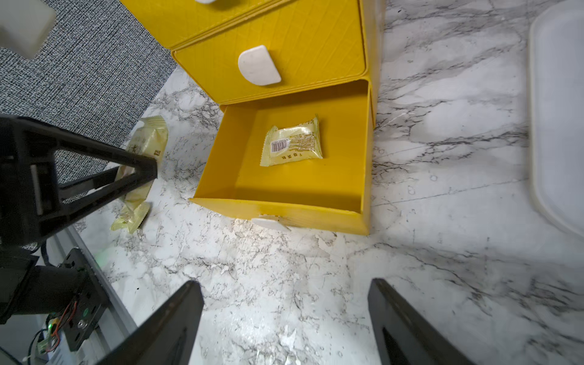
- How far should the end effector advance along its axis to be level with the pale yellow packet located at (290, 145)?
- 17.9 cm
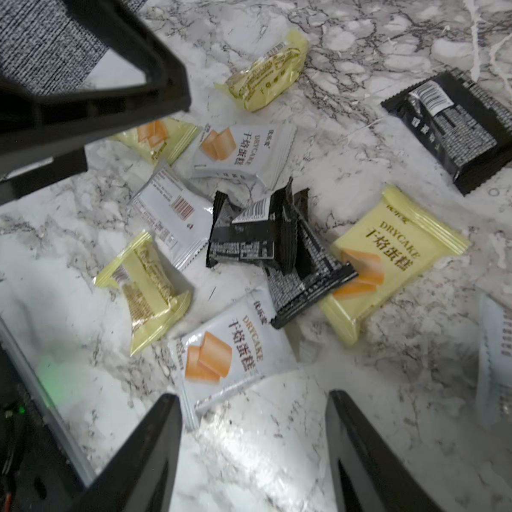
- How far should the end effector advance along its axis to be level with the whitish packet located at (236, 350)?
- 7.0 cm
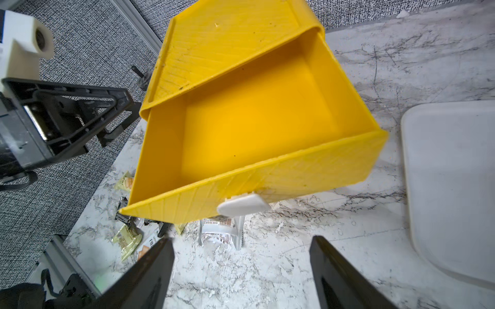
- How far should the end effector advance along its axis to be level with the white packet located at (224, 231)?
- 15.0 cm
